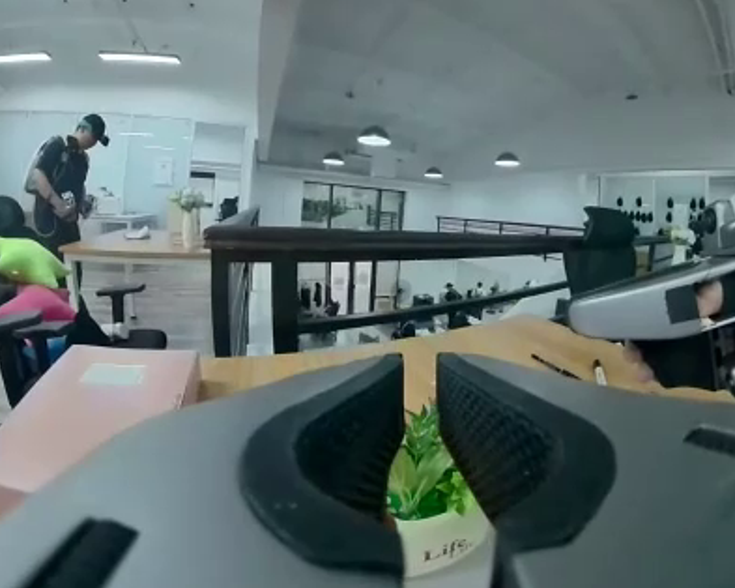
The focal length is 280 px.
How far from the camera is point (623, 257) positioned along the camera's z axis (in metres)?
0.96

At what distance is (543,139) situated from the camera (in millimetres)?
4709

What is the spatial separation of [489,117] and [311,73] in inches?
153.63

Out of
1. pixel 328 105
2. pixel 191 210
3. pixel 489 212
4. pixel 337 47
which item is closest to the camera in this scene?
pixel 191 210

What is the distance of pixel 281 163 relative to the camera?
21.594 ft

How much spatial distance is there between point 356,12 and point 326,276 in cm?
694.0

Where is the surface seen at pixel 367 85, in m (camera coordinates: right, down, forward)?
(-0.127, -3.751, 4.246)

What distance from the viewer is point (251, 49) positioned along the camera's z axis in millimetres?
3279

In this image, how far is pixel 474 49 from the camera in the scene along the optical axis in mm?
2810

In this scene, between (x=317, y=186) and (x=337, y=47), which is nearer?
(x=337, y=47)

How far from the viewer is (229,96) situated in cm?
388.0

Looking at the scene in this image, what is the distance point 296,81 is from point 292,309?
17.700 feet

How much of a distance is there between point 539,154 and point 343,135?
4922 mm

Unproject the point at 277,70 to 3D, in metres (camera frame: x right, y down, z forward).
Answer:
(-0.803, -1.719, 1.792)

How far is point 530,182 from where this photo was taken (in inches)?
218.83

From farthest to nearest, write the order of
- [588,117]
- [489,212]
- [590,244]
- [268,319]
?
1. [489,212]
2. [588,117]
3. [268,319]
4. [590,244]

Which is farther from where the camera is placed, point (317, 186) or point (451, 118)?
point (317, 186)

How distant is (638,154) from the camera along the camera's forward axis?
3361 mm

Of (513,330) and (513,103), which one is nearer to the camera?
(513,330)

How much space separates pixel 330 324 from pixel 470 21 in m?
3.88

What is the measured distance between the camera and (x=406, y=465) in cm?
22.0

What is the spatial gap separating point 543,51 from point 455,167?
4098 mm

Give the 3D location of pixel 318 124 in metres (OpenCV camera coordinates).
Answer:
(-1.382, -4.208, 6.352)
